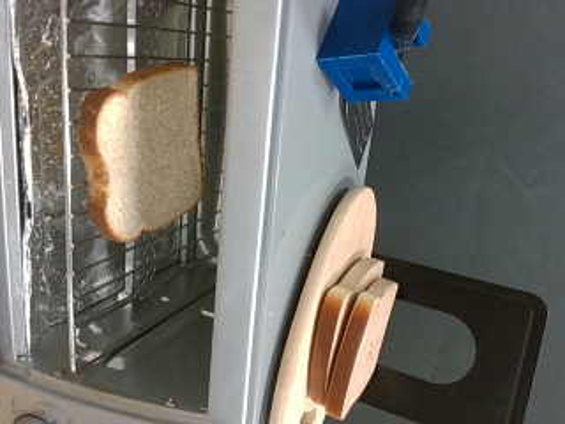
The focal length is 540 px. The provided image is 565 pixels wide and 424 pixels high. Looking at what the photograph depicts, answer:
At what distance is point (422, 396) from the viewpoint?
41.8cm

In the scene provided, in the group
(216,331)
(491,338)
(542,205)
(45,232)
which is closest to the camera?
(216,331)

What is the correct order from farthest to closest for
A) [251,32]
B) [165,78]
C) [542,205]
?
[542,205], [165,78], [251,32]

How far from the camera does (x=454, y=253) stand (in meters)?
0.581

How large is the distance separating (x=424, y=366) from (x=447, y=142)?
0.837 feet

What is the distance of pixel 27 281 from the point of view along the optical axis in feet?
1.155

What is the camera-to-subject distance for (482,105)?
21.11 inches

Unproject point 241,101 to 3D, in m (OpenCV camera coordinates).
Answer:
(-0.025, -0.055, 0.273)

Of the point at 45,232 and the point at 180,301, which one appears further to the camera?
the point at 180,301

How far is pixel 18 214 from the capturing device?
1.109 feet

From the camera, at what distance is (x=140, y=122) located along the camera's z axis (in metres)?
0.330

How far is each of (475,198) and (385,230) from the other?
0.104 metres

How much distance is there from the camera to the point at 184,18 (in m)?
0.446

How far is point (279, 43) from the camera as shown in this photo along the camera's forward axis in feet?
0.869

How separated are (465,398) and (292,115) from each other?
0.260 meters

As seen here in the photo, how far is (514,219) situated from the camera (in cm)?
54.2

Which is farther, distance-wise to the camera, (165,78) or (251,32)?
(165,78)

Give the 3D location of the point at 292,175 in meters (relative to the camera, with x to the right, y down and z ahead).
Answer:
(0.001, -0.019, 0.307)

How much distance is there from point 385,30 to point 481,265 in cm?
36.0

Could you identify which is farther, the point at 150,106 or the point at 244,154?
the point at 150,106

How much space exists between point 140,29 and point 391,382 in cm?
32.9

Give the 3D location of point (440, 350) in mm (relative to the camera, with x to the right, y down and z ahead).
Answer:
(167, 158, 607)

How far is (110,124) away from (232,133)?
78 mm
